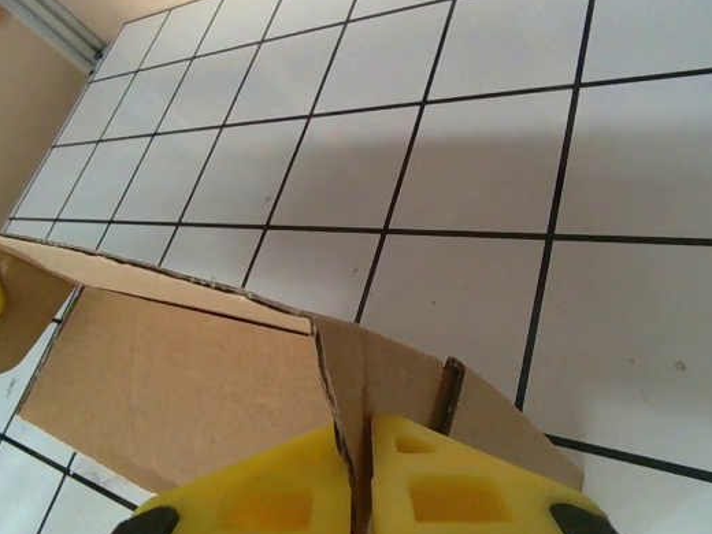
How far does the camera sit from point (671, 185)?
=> 262 mm, roughly.
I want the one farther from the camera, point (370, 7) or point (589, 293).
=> Point (370, 7) is deeper.
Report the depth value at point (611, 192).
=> The depth is 276 mm.
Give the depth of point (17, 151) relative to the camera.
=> Roughly 702 mm.
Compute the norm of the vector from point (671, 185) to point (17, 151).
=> It's about 756 mm.
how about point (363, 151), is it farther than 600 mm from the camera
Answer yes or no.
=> no
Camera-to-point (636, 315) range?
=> About 245 mm.
